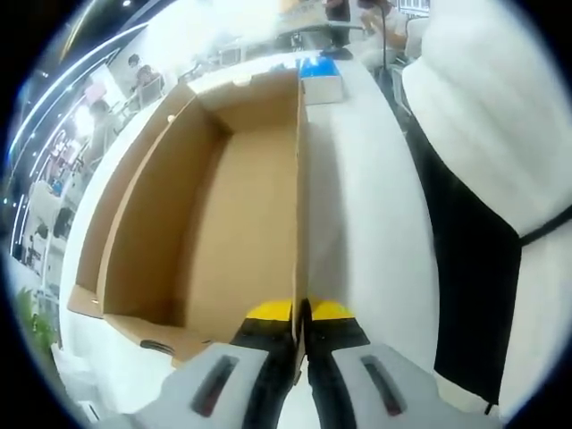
Operator: Please report the distance between the lens and point 317,74.
A) 0.424 m
B) 0.230 m
Robot: B
Operator: Measure the straight-line distance from point 347,214 to point 357,87.
A) 0.292 m
B) 0.534 m
Robot: A
Operator: Which is nearest the camera out of point 282,127 and point 395,298?
A) point 282,127
B) point 395,298
Robot: B
